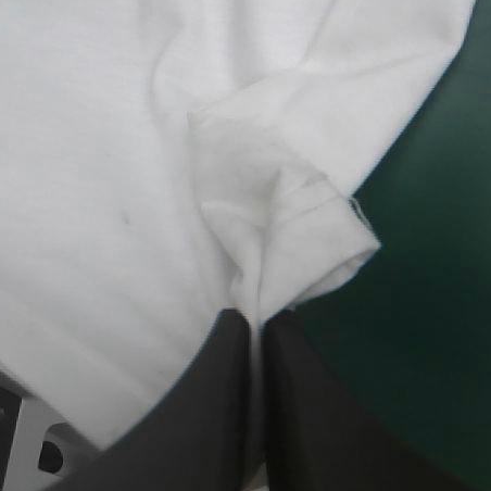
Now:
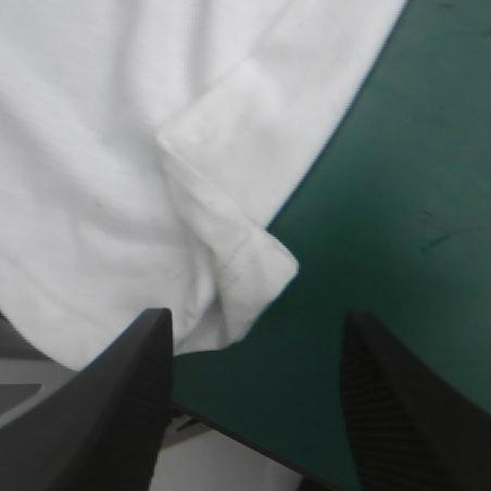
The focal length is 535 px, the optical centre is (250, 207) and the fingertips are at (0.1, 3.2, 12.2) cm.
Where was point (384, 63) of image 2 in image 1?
[472, 36]
